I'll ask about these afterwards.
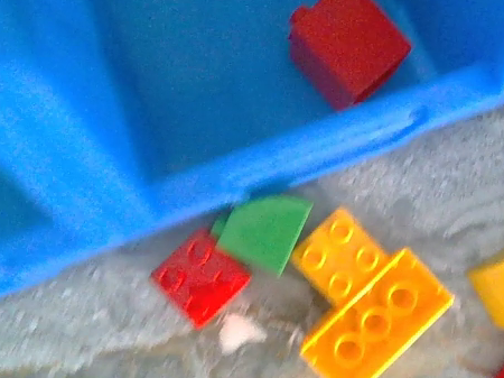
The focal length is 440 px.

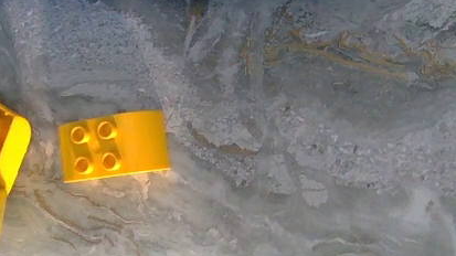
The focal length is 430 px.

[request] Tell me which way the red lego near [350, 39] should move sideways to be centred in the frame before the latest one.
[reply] Left
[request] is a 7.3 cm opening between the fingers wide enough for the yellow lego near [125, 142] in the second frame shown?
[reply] Yes
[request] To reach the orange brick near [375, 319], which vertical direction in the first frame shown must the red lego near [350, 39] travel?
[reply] Down
